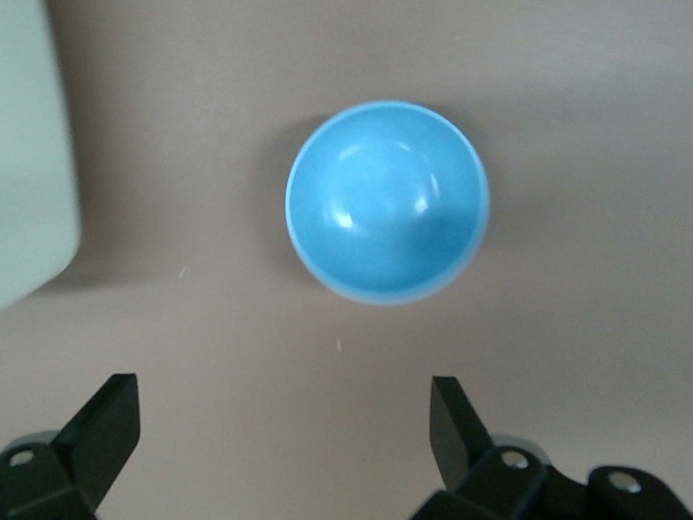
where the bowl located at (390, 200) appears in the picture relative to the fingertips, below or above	above
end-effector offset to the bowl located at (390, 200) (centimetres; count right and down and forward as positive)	6.5, -5.7, 21.1
